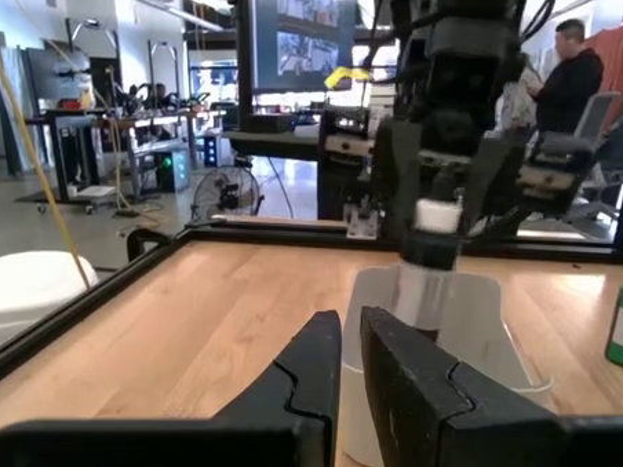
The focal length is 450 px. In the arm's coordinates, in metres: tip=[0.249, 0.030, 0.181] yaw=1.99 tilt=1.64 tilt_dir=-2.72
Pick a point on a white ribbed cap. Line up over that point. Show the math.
White ribbed cap: pixel (437, 214)
Spot straight below the gripper: below the image
Gap right in the image ≈ 0.066 m
Gap up in the image ≈ 0.152 m
Image right, in the arm's axes = (cos(yaw), sin(yaw)) = (cos(1.99), sin(1.99)) = (-0.407, 0.913)
Image up, in the arm's axes = (-sin(yaw), cos(yaw)) = (-0.913, -0.407)
Move = gap right · image right + gap up · image up = 0.066 · (-0.407, 0.913) + 0.152 · (-0.913, -0.407) = (-0.166, -0.002) m
Target = tip + move = (0.249, 0.030) + (-0.166, -0.002) = (0.083, 0.028) m
Length of the move = √((-0.166)² + (-0.002)²) = 0.166 m
Lined up to begin with (within 0.02 m)? 0.166 ≥ 0.02, so no
